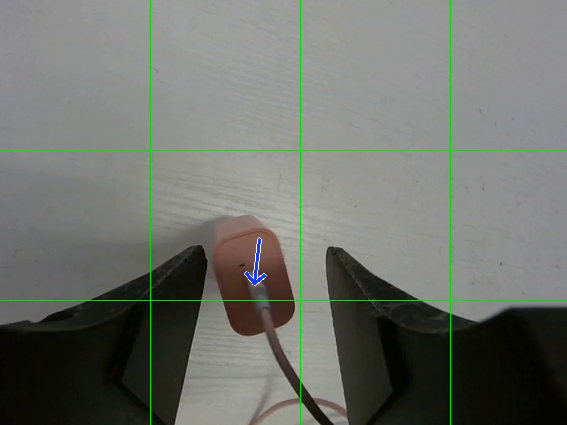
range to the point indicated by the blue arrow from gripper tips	0.021 m
